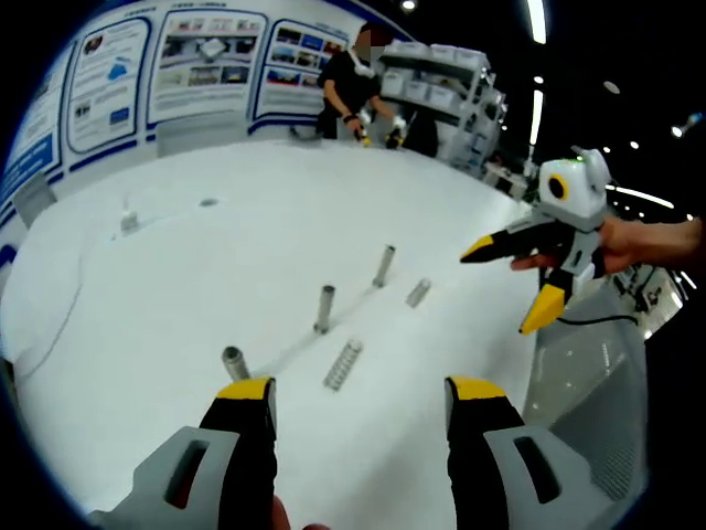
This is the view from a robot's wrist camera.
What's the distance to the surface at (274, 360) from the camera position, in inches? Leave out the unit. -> 7.6
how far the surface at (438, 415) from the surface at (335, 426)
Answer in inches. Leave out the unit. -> 3.8
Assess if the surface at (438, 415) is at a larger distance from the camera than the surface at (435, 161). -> no
